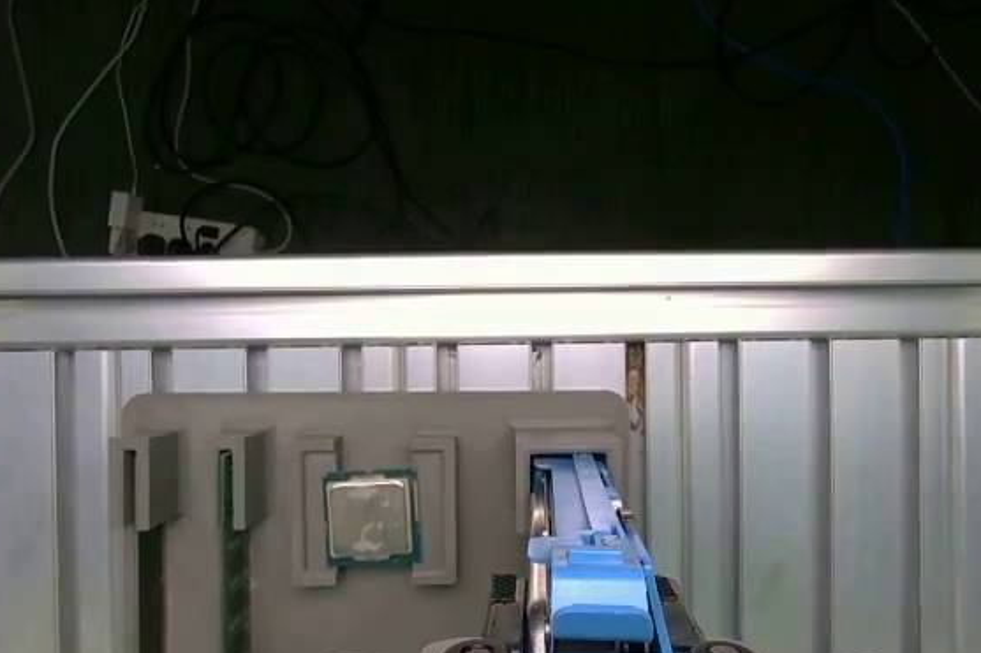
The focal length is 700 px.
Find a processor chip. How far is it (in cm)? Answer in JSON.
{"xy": [370, 518], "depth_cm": 27.1}
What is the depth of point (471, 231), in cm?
110.9
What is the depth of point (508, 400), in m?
0.29
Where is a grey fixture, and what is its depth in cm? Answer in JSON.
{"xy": [388, 416], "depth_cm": 28.2}
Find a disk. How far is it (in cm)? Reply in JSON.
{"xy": [589, 597], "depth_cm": 12.5}
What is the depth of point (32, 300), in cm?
28.7
